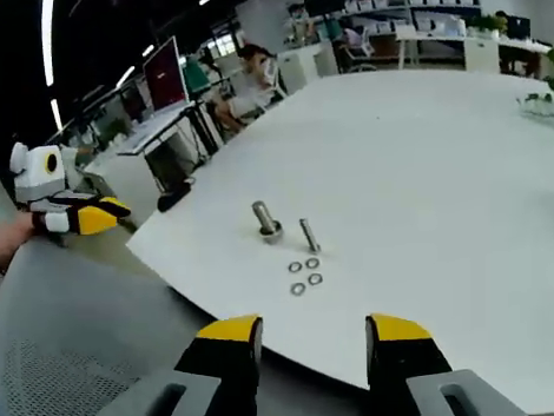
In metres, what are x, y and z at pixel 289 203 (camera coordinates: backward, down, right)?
(-0.449, -0.009, 0.022)

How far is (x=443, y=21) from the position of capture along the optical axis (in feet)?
9.80

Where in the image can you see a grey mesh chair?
(60, 361)

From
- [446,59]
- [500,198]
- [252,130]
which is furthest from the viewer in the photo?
[446,59]

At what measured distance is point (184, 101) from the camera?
0.74 m

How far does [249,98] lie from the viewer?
2458 mm

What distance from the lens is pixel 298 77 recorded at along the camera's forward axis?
10.962 ft

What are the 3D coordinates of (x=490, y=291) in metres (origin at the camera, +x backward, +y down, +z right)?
(-0.189, 0.095, 0.234)

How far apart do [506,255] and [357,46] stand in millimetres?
4612

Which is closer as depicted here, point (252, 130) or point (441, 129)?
point (441, 129)

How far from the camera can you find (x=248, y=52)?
2136 mm

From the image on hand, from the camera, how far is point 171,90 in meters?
0.77

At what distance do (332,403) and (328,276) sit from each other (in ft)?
0.52

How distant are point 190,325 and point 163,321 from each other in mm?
61

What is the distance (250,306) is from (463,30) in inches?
136.90

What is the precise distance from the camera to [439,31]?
6.449ft

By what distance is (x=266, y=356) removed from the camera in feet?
0.84

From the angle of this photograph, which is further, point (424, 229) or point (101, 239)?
point (101, 239)
